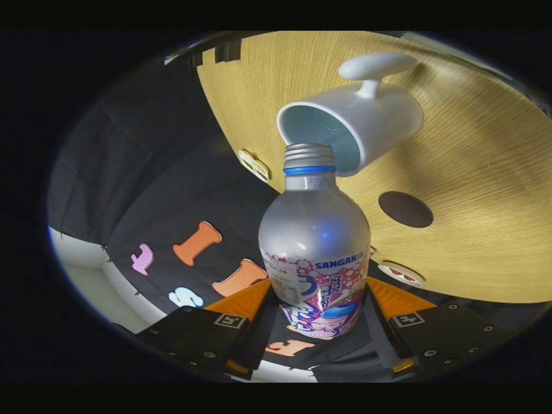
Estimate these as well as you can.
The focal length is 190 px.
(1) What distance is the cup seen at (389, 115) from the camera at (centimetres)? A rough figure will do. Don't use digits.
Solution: eight centimetres
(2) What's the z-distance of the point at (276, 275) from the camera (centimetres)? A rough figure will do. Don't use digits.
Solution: ten centimetres
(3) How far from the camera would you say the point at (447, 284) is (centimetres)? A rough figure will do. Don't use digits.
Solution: twenty-three centimetres
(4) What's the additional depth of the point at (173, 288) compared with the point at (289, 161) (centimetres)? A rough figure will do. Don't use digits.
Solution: fifty-nine centimetres
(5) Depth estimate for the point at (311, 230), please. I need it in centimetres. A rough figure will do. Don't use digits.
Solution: eight centimetres
